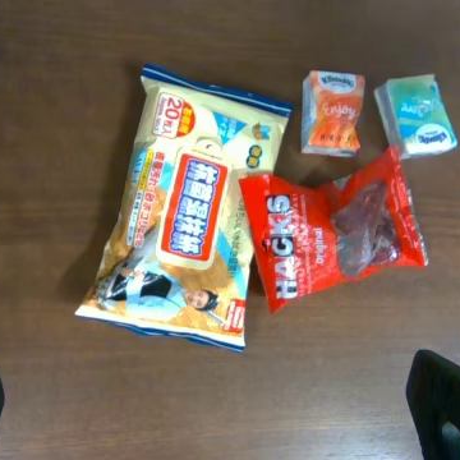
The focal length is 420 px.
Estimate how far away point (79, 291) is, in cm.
35.0
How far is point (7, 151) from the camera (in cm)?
35.9
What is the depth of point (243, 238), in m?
0.345
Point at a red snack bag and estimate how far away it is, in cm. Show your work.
Position in the image: (336, 230)
Opposite edges: (255, 245), (410, 203)
Size in pixels = sqrt((410 - 255)^2 + (245 - 203)^2) = 161 px
Physical size ≈ 12.6 cm
Distance from the camera = focal length * physical size / size in pixels = 420 * 12.6 / 161 = 32.9 cm
